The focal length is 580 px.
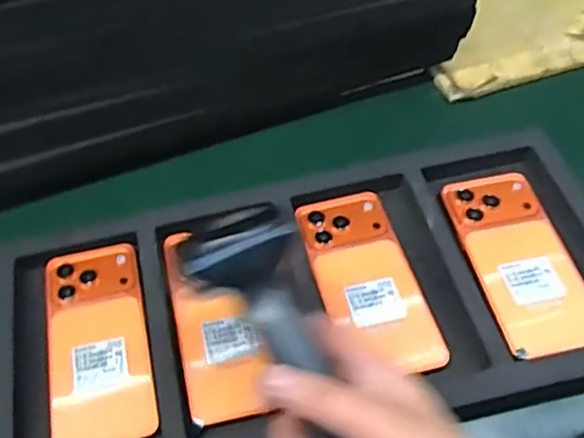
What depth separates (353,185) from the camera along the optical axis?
1.698 ft

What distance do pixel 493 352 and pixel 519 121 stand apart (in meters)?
0.263

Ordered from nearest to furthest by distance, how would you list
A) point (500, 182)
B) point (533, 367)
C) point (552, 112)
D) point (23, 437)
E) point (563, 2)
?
point (23, 437)
point (533, 367)
point (500, 182)
point (552, 112)
point (563, 2)

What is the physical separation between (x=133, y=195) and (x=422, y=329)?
0.280 m

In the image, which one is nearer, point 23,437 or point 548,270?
point 23,437

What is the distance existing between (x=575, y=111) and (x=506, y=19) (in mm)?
139

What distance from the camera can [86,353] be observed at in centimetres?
42.6

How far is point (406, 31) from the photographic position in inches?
21.62

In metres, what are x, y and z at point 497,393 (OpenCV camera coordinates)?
(0.142, 0.121, 0.412)

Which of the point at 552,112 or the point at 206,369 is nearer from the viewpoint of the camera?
the point at 206,369

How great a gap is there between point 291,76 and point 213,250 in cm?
30.1

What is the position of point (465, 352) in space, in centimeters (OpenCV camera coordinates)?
(12.5, 9.8, 43.1)

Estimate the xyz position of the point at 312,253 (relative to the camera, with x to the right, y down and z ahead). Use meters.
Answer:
(0.016, 0.029, 0.484)

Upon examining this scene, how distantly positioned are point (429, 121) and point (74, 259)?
366 millimetres

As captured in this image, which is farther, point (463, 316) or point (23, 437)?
point (463, 316)

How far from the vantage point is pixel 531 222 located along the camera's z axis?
500mm

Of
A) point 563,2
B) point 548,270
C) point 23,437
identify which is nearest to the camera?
point 23,437

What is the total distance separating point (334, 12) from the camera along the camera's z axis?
1.672 feet

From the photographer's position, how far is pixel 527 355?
43.0cm

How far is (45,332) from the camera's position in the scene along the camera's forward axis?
0.437 meters

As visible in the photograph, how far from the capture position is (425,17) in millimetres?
542

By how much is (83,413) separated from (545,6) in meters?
0.632

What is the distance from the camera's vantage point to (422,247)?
0.482 metres
